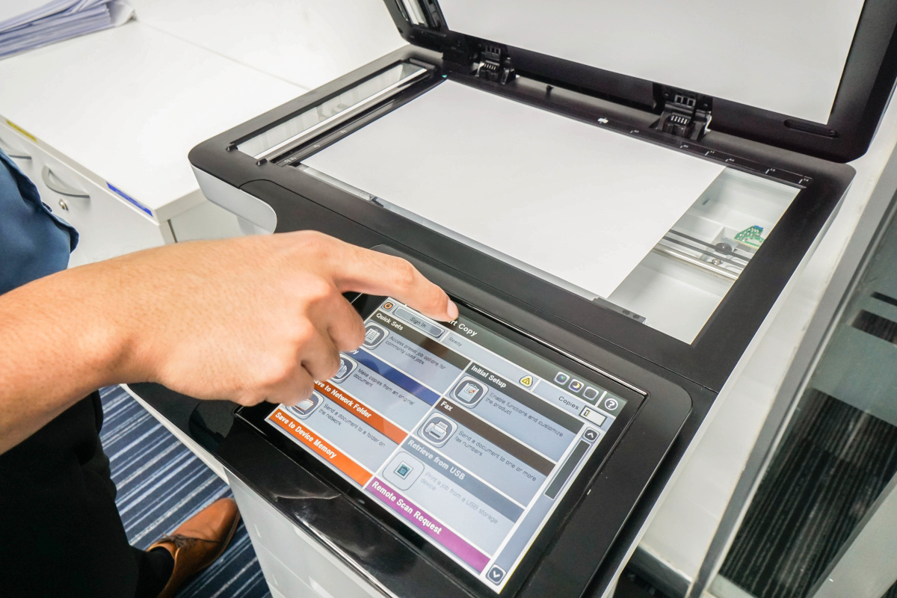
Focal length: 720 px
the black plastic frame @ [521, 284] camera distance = 45 cm
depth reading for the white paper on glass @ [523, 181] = 51 cm
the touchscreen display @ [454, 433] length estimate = 17 cm
